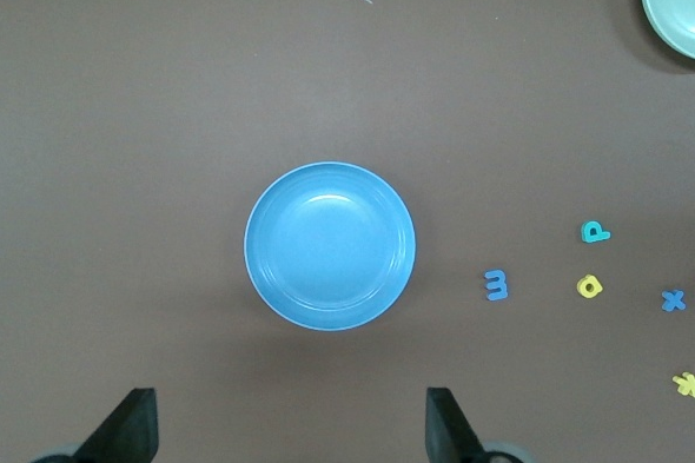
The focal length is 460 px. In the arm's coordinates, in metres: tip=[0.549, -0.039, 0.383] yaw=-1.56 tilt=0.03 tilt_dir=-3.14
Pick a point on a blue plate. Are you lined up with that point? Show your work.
Blue plate: pixel (330, 235)
Spot straight below the gripper: (313, 239)
Gap right in the image ≈ 0.020 m
Gap up in the image ≈ 0.005 m
Image right, in the arm's axes = (cos(yaw), sin(yaw)) = (cos(-1.56), sin(-1.56)) = (0.011, -1.000)
Image up, in the arm's axes = (-sin(yaw), cos(yaw)) = (1.000, 0.011)
Move = gap right × image right + gap up × image up = 0.020 × (0.011, -1.000) + 0.005 × (1.000, 0.011) = (0.005, -0.020) m
Goal = tip + move = (0.549, -0.039) + (0.005, -0.020) = (0.554, -0.059) m
Length of the move = √(0.005² + (-0.020)²) = 0.021 m
Lined up (within 0.02 m)? 0.021 ≥ 0.02, so no
